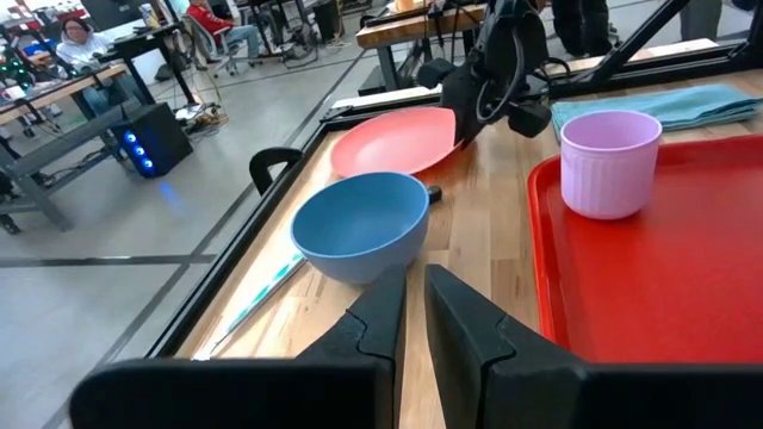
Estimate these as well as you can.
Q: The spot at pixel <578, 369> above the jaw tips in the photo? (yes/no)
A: no
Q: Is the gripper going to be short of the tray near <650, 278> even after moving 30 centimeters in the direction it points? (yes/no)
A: no
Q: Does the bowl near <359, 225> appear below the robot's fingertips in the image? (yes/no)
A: no
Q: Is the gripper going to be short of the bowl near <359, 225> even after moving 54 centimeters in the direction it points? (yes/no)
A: no
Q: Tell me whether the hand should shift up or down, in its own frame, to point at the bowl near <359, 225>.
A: down
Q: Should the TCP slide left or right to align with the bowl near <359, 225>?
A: left
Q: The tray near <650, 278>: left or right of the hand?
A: right
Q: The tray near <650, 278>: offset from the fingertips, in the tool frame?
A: 22.3 centimeters right, then 10.9 centimeters down, then 20.1 centimeters forward
